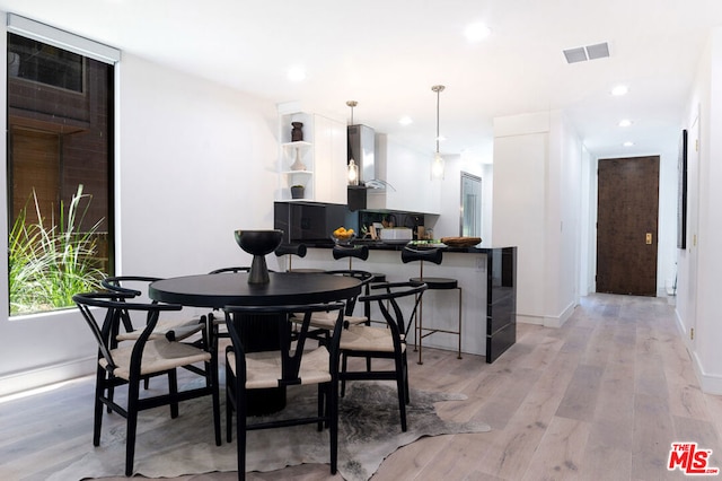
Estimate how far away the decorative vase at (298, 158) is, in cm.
515.0
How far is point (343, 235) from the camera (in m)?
4.504
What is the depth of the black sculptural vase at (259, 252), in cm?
246.7
